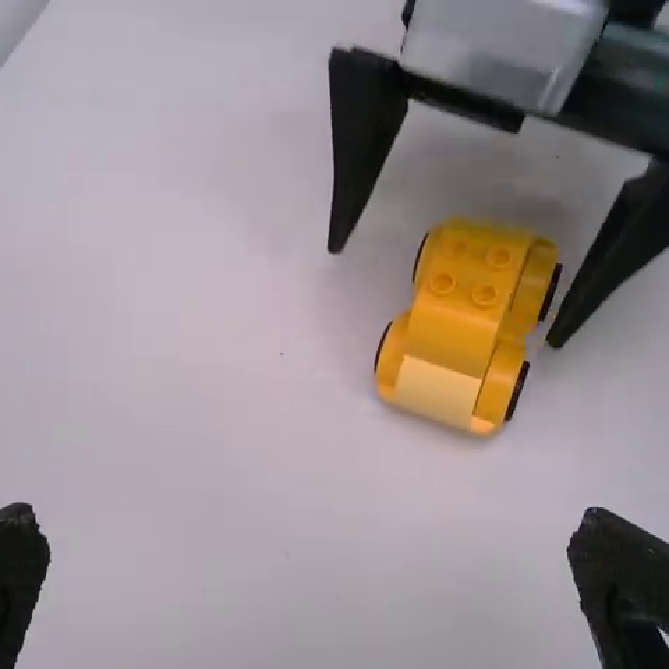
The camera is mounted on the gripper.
**Question:** How much approach distance remains between the fingertips and the yellow toy car?
(a) 11 centimeters
(b) 6 centimeters
**Answer:** (a) 11 centimeters

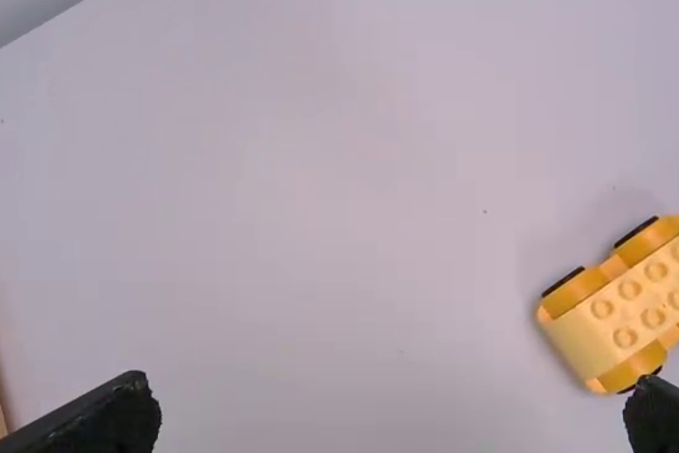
**Question:** How much approach distance remains between the fingertips and the yellow toy car?
(a) 3 centimeters
(b) 7 centimeters
(c) 4 centimeters
(d) 12 centimeters
**Answer:** (d) 12 centimeters

